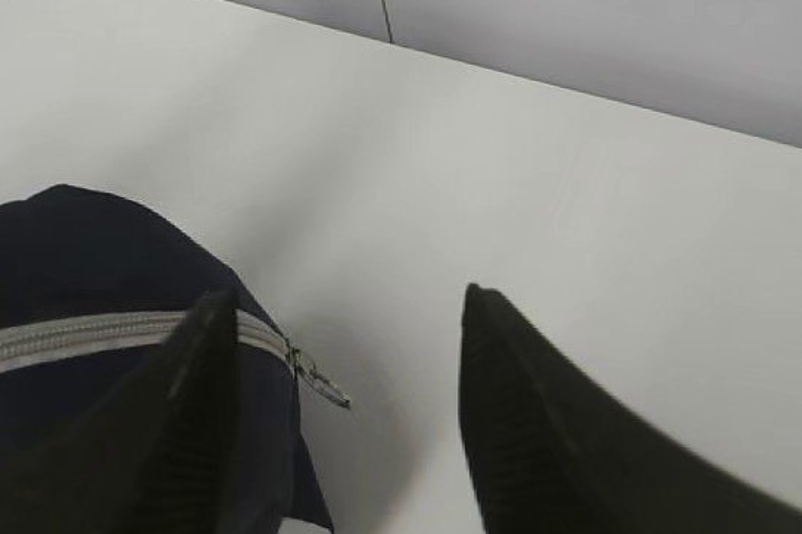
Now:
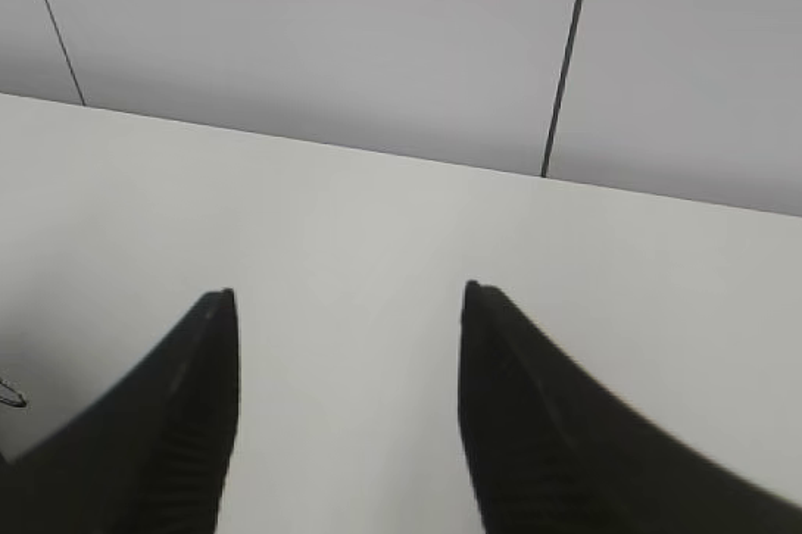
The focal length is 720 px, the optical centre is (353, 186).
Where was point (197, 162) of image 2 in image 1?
[511, 122]
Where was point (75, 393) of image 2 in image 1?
[373, 368]
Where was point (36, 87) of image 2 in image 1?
[344, 19]
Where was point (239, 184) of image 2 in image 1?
[558, 154]
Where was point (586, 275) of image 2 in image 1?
out of view
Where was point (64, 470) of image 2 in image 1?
on the gripper
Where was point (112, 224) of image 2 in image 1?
[416, 183]
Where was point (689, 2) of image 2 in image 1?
out of view
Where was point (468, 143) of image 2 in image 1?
out of view
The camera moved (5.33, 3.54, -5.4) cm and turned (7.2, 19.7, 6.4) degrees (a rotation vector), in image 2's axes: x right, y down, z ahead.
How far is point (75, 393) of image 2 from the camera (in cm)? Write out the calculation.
In image 1: (373, 368)
Lens distortion: small
With the camera's turn undone = (373, 368) rotated by (-7.2, -19.7, -6.4) degrees = (141, 491)
Parallax in y = 491 - 393 = 98 px
Pixels from centre = 491 - 186 = 305 px
Depth = (focal length × move down - pixels from centre × move ahead) / parallax = (720 × 3.54 - 305 × (-5.4)) / 98 = (2548.8 - (-1647)) / 98 = 4195.8 / 98 = 42.8 cm
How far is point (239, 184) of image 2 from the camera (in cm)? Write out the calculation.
In image 1: (558, 154)
Lens distortion: small
With the camera's turn undone = (558, 154) rotated by (-7.2, -19.7, -6.4) degrees = (306, 237)
Parallax in x = 306 - 239 = 67 px
Pixels from centre = 306 - 353 = -47 px
Depth = (focal length × move right - pixels from centre × move ahead) / parallax = (720 × 5.33 - (-47) × (-5.4)) / 67 = (3837.6 - 253.8) / 67 = 3583.8 / 67 = 53.5 cm
